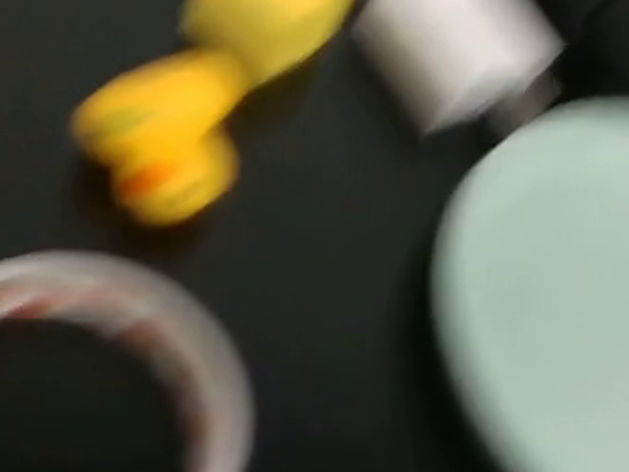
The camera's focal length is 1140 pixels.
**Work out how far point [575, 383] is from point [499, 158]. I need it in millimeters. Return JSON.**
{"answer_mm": 91}

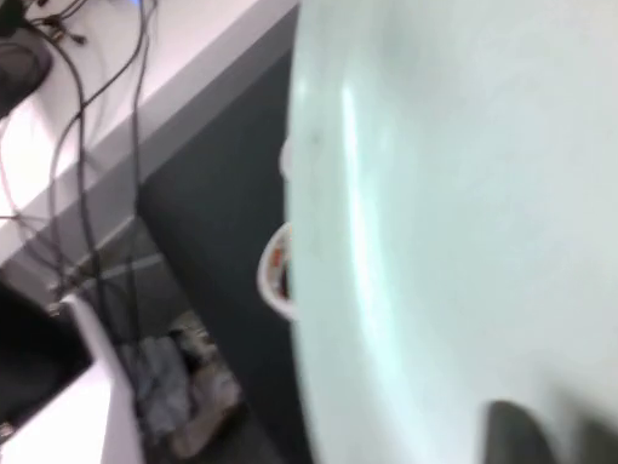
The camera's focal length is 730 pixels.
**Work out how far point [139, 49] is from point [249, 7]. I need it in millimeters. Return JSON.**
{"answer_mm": 136}

